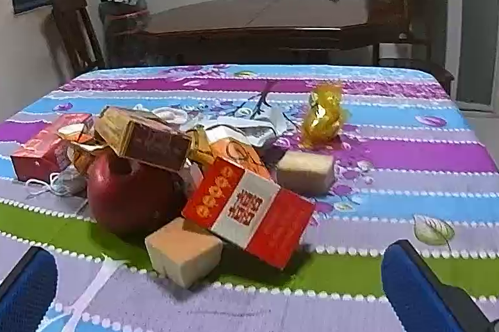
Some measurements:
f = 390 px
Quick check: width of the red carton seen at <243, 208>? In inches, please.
2.2 inches
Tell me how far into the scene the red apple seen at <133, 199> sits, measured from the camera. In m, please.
0.328 metres
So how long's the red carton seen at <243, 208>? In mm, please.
87 millimetres
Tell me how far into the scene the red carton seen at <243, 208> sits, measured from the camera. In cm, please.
29.6 centimetres
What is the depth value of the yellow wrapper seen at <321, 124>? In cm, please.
45.6 centimetres
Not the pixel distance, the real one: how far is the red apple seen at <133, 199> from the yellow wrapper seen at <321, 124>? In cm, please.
24.2 centimetres
